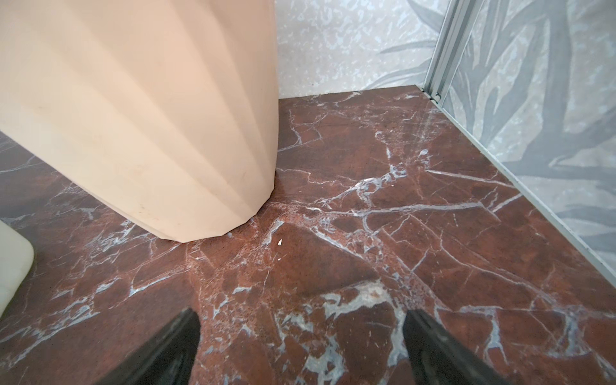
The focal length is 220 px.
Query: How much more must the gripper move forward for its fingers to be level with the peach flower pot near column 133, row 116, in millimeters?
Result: 44
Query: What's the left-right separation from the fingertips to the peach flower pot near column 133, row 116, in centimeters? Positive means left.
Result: +8.1
